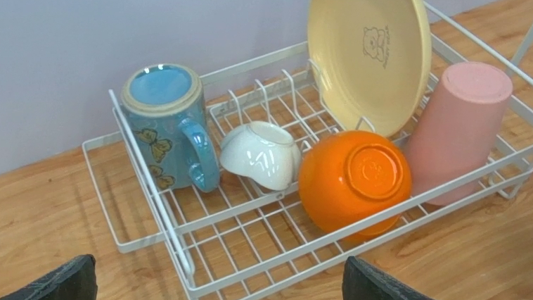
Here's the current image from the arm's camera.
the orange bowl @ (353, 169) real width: 10.6 cm
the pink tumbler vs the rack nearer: The pink tumbler
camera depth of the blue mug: 45.4 cm
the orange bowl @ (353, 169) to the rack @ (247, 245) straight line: 15.6 cm
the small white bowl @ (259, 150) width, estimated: 8.5 cm
